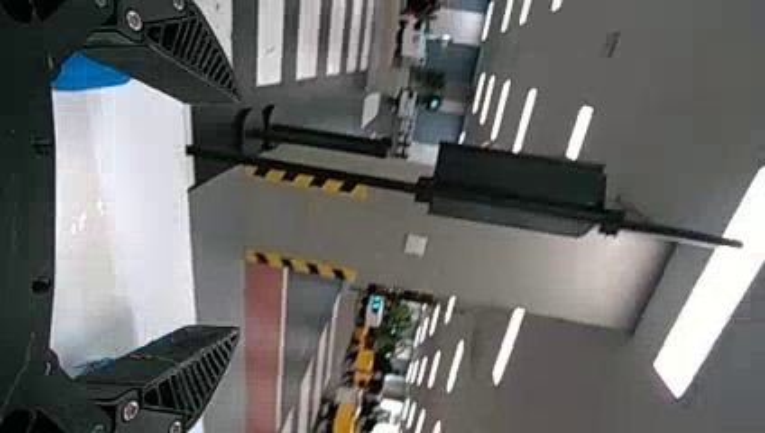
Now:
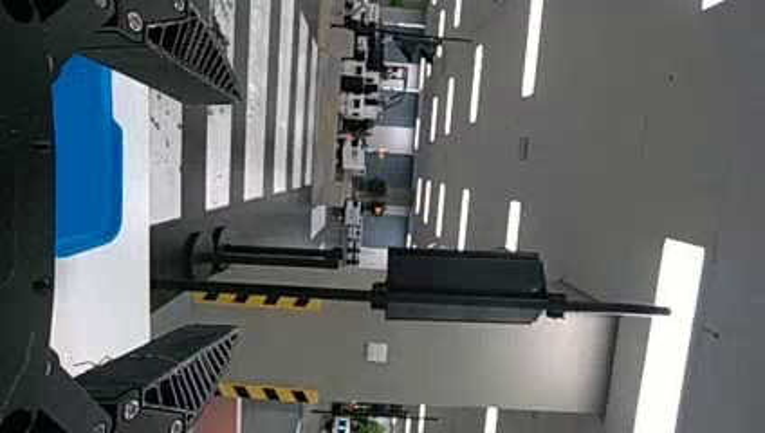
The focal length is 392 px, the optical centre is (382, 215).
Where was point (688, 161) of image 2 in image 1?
out of view
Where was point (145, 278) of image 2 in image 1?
[180, 138]
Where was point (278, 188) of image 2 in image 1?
[332, 70]
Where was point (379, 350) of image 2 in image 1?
[418, 244]
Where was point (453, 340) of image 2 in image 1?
[493, 242]
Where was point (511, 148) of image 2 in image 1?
[595, 44]
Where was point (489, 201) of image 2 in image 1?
[558, 103]
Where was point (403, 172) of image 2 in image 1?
[465, 64]
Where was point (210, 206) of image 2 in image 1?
[261, 82]
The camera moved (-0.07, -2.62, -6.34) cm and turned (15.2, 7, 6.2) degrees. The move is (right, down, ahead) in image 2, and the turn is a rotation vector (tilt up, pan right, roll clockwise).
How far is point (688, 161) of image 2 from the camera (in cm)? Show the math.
Match in image 1: out of view, so can't triangulate
Depth ≈ 203.4 cm
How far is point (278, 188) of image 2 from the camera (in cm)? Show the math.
Match in image 1: (332, 70)
Lens distortion: small
Without the rotation = (332, 70) rotated by (-15.2, -7, -6.2) degrees = (277, 186)
Parallax in y = 186 − 188 = -2 px, too small to triangulate
Depth ≈ 445.7 cm
